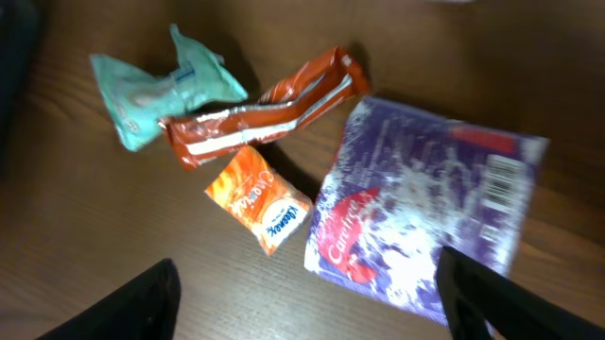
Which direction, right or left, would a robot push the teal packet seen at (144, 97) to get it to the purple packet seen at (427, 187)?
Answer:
right
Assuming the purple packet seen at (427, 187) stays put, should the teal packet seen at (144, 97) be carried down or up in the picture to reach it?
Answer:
down
